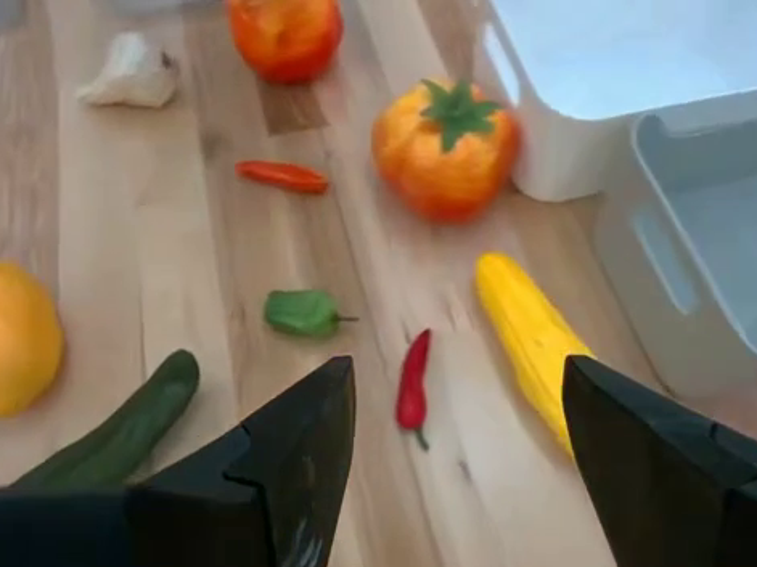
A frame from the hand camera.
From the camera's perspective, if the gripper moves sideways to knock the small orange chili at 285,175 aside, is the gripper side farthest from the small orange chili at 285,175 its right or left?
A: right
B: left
A
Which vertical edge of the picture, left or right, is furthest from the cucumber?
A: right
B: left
A
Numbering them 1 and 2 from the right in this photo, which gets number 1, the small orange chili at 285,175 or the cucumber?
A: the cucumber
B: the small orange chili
B
